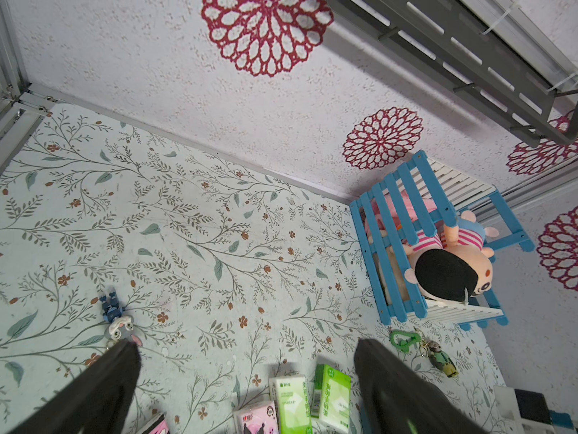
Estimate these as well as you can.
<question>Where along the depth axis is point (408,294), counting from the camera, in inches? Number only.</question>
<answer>21.1</answer>
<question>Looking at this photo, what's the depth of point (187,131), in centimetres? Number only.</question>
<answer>52.7</answer>
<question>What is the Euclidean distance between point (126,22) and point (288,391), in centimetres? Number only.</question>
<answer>59.7</answer>
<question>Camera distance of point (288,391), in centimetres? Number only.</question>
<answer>36.2</answer>
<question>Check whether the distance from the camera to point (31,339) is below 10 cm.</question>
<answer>no</answer>
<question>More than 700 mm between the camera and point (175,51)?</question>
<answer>no</answer>
